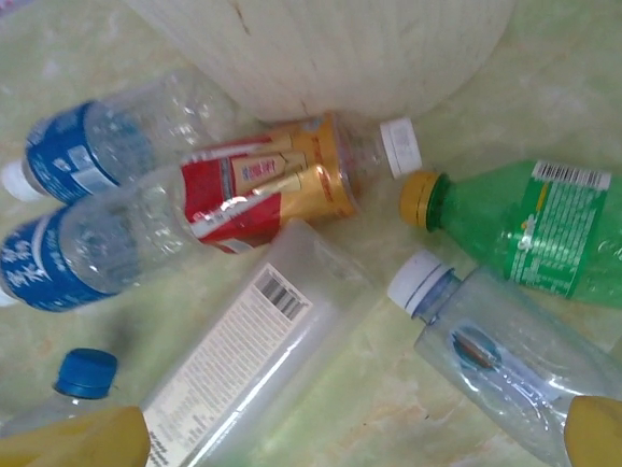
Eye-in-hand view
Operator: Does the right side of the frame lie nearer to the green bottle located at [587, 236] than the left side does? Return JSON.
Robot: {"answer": "yes"}
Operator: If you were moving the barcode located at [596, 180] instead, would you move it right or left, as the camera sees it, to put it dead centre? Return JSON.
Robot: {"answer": "left"}
